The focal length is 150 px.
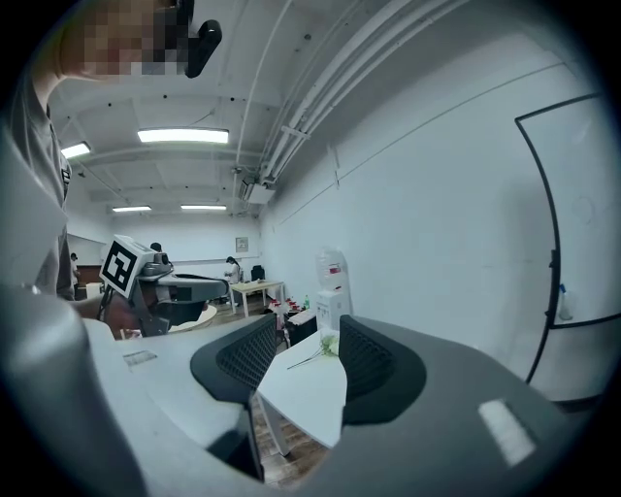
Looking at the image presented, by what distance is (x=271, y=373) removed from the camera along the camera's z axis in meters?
0.501

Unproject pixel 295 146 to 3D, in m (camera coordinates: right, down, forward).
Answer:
(-0.186, -1.307, 1.694)

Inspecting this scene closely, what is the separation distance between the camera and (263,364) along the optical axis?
3.04 inches

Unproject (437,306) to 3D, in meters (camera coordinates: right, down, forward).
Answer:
(0.887, 0.418, 0.790)

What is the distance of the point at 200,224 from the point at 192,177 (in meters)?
1.900

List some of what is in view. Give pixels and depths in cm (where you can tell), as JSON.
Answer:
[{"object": "table", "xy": [306, 393]}, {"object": "flower", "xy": [327, 347], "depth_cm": 62.0}]

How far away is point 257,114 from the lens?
1795 millimetres

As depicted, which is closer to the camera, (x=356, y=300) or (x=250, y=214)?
(x=356, y=300)

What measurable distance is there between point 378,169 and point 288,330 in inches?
79.30

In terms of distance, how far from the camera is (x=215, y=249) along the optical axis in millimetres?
4407

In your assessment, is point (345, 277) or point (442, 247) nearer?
point (442, 247)

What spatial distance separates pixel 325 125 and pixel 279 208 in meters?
2.038

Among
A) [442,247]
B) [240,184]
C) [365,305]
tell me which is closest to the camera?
[442,247]

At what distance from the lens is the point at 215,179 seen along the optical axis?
3.072 metres

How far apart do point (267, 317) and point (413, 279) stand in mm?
1201

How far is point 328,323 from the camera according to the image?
1431 millimetres

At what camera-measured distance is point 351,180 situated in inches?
57.14

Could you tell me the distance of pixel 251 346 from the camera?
7.1cm
